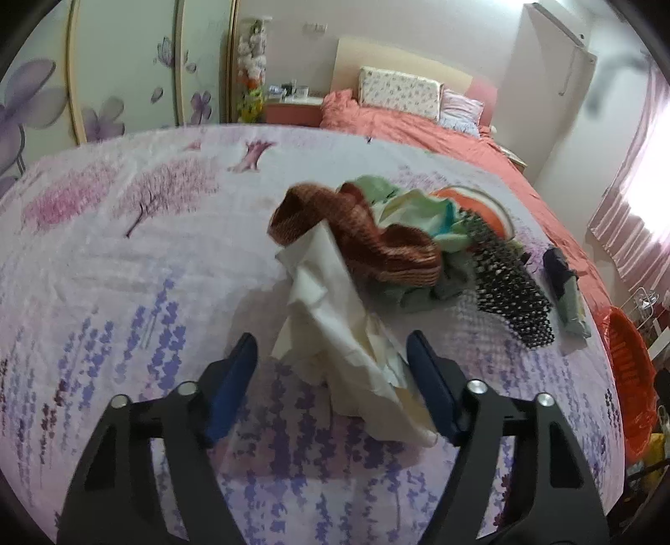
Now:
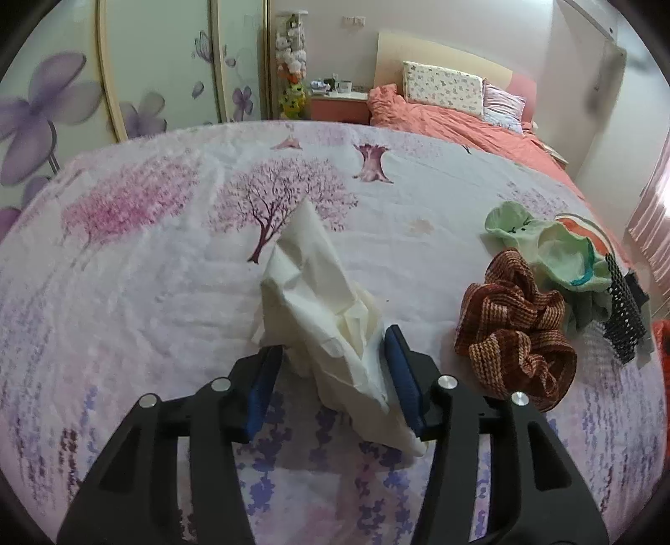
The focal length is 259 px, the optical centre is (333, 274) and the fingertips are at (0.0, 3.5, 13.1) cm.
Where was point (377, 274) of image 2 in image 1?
[204, 242]
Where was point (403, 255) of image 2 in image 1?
[234, 227]
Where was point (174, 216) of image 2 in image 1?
[92, 208]
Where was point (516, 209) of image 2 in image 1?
[376, 183]
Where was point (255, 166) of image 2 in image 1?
[158, 166]
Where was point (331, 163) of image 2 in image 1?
[215, 159]
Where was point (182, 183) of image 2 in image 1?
[105, 182]
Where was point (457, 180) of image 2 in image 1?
[335, 165]
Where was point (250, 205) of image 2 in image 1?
[140, 196]
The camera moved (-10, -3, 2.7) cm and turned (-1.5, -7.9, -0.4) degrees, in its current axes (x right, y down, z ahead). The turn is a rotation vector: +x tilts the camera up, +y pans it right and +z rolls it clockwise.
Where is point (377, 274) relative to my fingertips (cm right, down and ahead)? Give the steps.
Match in image 1: (204, 242)
Lens distortion: too large to triangulate
Estimated depth ~ 16.1 cm
Right of the camera = (x - centre x) * depth / focal length = (377 - 333) * 16.1 / 259 = 2.7 cm
Down from the camera = (y - centre y) * depth / focal length = (274 - 274) * 16.1 / 259 = 0.0 cm
Offset = (right, down, depth) - fingertips = (2.7, 0.0, 16.1) - (0.0, 3.5, 13.1) = (2.7, -3.5, 3.0) cm
Between the fingers? no
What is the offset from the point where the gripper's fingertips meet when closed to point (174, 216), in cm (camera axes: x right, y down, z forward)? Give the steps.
Match in image 1: (92, 208)
Lens distortion: too large to triangulate
Estimated depth ~ 18.9 cm
Right of the camera ~ -13.7 cm
Down from the camera ~ -5.0 cm
Offset = (right, down, depth) - fingertips = (-13.7, -5.0, 18.9) - (0.0, 3.5, 13.1) = (-13.7, -8.5, 5.8) cm
Between the fingers? no
